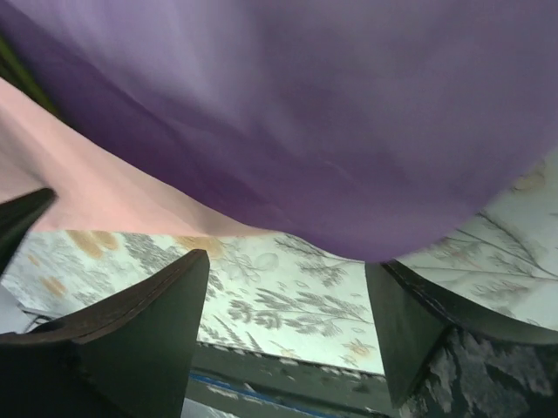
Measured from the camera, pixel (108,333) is 0.07 m away.
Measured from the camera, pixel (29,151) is 0.24 m away.
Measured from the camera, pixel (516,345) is 0.05 m away.
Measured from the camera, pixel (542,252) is 0.11 m away.
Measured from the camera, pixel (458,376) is 0.07 m away.
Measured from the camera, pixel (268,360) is 0.26 m away.
